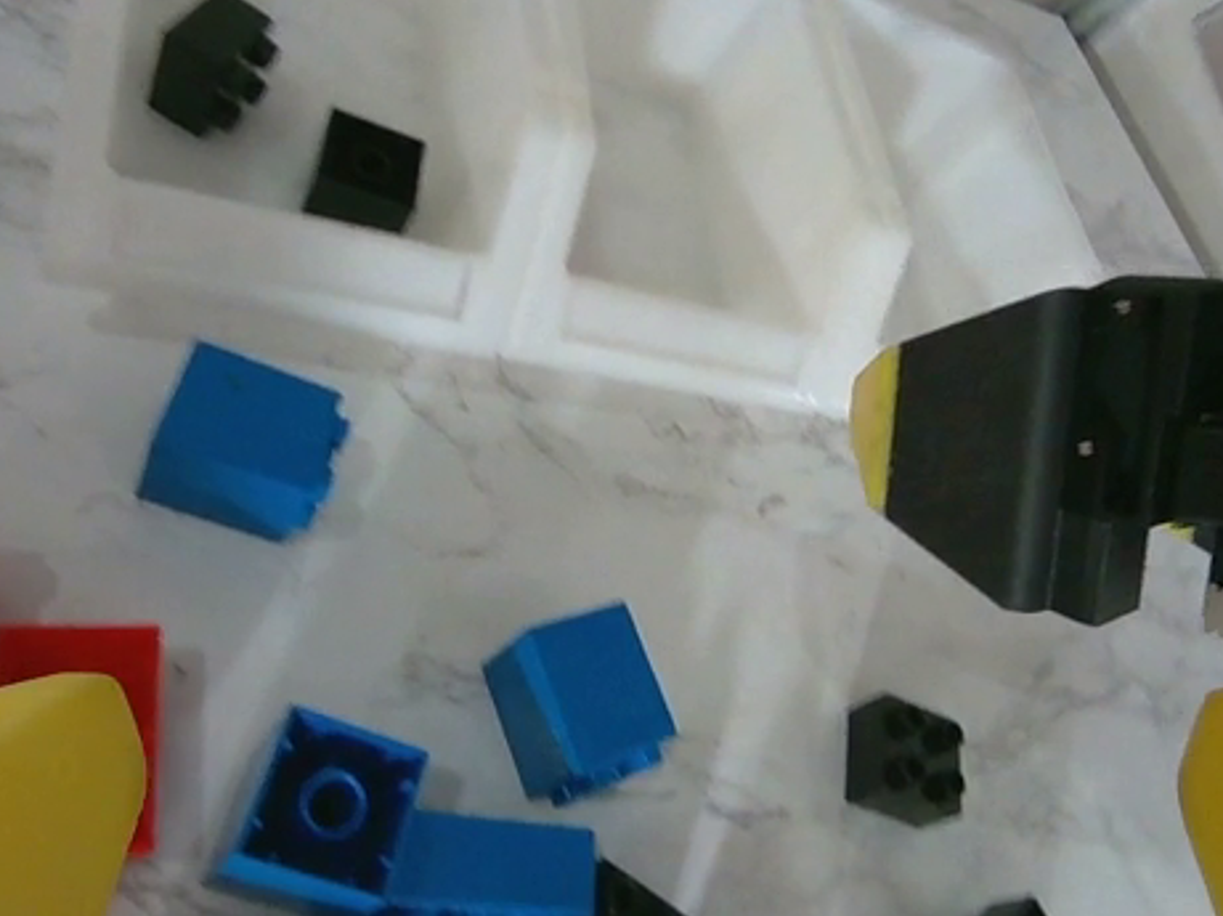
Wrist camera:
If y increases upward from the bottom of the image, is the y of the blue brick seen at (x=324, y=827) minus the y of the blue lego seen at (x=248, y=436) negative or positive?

negative

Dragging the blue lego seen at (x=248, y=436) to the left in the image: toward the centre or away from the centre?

away from the centre

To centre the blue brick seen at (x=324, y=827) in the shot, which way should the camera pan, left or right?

left

